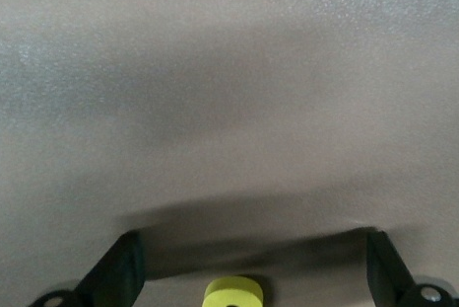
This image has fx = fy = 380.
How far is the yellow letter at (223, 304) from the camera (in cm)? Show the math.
True size ~ 2.3 cm
Endpoints: (202, 304), (263, 304)
Size in pixels = 263 - 202 = 61 px
Depth = focal length * true size / size in pixels = 380 * 2.3 / 61 = 14.3 cm
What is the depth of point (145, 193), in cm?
14.1
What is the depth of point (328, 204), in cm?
14.4
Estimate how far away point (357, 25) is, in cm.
13.2
